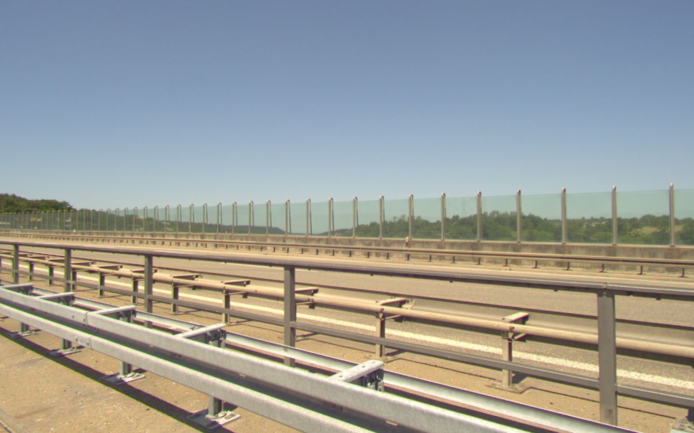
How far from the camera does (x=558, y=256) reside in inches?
831

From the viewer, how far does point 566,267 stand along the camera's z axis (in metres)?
21.9

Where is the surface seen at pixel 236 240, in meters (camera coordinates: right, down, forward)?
(-8.51, 1.79, 36.46)

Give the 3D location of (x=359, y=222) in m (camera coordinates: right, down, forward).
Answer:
(0.75, 0.35, 29.46)

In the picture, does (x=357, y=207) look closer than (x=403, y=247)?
No

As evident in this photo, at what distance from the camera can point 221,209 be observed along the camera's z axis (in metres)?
38.1

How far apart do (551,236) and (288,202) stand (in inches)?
678

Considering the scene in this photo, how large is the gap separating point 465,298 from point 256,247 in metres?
23.8

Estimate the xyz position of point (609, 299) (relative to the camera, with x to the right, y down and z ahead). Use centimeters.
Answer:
(621, 192, 1175)

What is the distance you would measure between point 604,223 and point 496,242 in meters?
4.78

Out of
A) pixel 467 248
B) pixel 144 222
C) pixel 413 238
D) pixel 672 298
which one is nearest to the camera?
pixel 672 298

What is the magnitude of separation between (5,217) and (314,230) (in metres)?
66.0

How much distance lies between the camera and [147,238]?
4486 centimetres

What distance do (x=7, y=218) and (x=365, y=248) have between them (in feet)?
235

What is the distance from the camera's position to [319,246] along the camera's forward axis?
102ft

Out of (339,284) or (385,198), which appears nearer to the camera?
(339,284)

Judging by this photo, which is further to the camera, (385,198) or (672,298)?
(385,198)

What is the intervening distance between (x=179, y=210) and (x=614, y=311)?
38.0 meters

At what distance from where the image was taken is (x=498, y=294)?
40.9 feet

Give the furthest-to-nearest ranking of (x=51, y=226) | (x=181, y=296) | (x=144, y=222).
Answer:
1. (x=51, y=226)
2. (x=144, y=222)
3. (x=181, y=296)

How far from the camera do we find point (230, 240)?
36.9 m

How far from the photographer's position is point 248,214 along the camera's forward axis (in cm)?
3584

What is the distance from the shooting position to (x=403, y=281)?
616 inches
